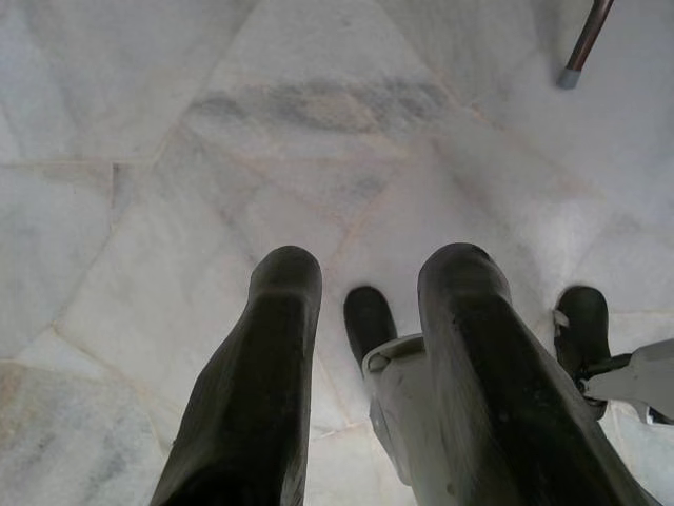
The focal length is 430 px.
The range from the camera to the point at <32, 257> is 25 inches.
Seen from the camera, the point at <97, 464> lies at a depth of 25 inches.
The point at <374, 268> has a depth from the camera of 24 inches.
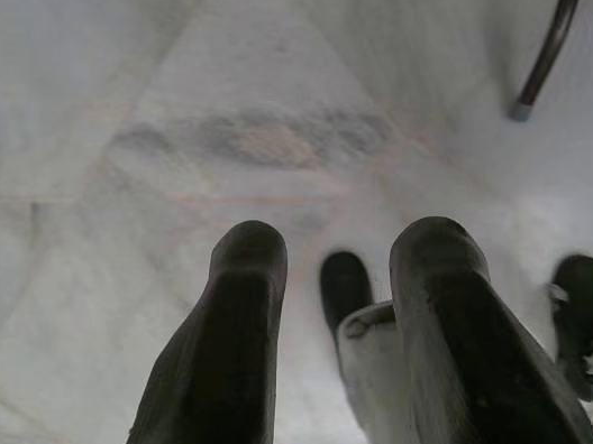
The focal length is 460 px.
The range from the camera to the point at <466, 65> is 23 inches.
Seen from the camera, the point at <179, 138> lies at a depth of 24 inches.
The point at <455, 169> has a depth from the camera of 24 inches.
